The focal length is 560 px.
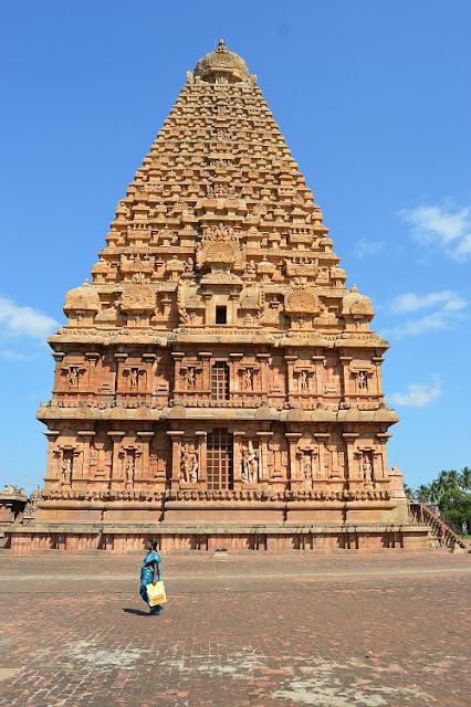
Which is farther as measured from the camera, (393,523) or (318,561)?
(393,523)

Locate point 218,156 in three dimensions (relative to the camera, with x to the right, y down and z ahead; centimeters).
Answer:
(-124, -1424, 4072)

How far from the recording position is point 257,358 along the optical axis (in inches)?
1287

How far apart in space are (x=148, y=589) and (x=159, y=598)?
303mm

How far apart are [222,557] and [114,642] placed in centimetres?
1491

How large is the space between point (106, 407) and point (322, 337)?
43.2 feet

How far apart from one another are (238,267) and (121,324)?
8067mm

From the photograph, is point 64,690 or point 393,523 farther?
point 393,523

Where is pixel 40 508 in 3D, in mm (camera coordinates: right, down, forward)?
(-10174, 8098, 29422)

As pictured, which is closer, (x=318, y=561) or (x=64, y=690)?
(x=64, y=690)

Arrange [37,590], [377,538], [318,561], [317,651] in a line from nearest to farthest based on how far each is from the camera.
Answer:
[317,651] → [37,590] → [318,561] → [377,538]

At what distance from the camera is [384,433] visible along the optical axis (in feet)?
104

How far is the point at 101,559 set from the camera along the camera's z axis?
23.4 m

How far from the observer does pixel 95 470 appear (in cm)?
3088

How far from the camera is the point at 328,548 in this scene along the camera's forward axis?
26.8m

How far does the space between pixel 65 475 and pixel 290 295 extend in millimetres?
16557

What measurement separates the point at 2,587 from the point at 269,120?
37922mm

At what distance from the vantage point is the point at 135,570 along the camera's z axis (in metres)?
19.8

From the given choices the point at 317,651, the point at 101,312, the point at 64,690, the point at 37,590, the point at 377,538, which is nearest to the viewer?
the point at 64,690

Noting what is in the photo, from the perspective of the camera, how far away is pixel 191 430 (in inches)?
1207

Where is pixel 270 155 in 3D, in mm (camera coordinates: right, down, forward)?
(2569, -14638, 41625)

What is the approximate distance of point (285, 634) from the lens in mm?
10117

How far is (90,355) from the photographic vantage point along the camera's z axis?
32531 mm
